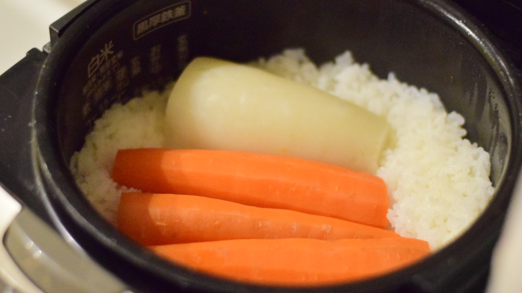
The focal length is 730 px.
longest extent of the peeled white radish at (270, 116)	12 cm
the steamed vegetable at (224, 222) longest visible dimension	14 cm
